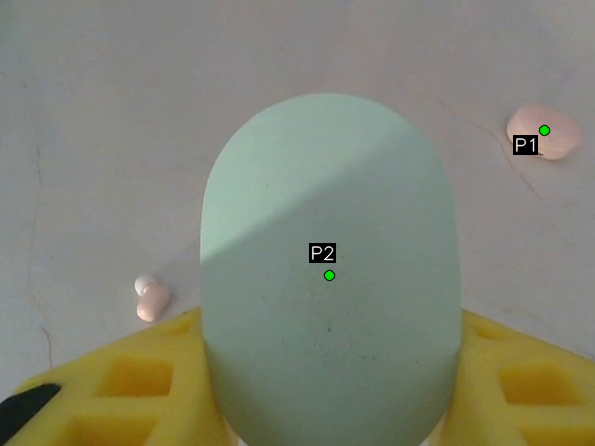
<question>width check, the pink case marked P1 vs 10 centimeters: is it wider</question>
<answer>No</answer>
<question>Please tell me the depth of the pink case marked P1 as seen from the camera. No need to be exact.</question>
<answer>40 centimeters</answer>
